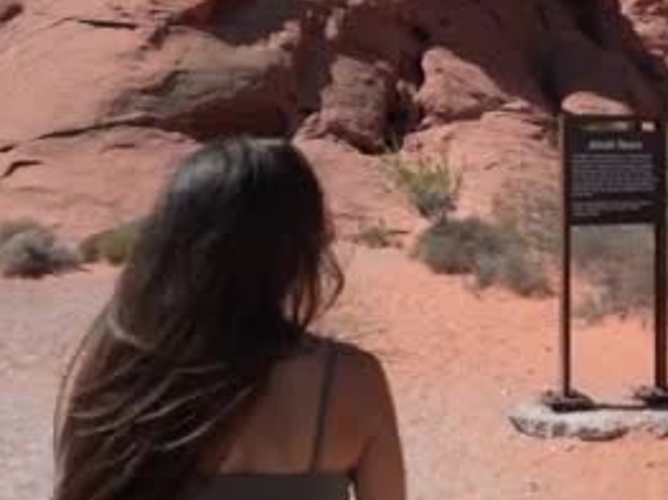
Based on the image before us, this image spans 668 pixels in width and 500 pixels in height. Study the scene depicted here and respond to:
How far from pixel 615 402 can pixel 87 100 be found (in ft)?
42.7

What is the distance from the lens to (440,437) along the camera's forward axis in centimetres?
740

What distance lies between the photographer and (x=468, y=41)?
21.8 metres

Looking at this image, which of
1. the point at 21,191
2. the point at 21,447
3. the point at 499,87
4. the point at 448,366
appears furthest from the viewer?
the point at 499,87

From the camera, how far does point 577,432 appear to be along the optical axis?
23.2 feet

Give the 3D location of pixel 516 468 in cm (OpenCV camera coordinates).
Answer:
(104, 124, 669)

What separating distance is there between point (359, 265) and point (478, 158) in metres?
5.49

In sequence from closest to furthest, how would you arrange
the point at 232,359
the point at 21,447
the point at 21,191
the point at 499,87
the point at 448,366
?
the point at 232,359
the point at 21,447
the point at 448,366
the point at 21,191
the point at 499,87

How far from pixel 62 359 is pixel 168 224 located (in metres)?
8.45

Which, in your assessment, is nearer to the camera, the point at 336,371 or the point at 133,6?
the point at 336,371

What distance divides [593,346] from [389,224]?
741 centimetres

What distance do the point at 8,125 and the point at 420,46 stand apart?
729 centimetres

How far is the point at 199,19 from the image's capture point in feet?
65.3

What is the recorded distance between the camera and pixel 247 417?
180cm

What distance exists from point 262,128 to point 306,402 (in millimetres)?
17686

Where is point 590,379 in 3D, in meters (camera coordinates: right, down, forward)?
(1.88, 0.95, 8.51)

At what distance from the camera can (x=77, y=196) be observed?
1749 cm

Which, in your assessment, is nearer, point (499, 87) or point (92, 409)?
point (92, 409)

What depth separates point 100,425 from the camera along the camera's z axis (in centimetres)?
185

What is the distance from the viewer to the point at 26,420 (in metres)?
8.12

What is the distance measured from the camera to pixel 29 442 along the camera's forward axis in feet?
24.6

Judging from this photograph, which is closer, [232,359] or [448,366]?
[232,359]

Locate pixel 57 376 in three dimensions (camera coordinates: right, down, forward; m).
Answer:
(-2.12, 0.97, 9.50)
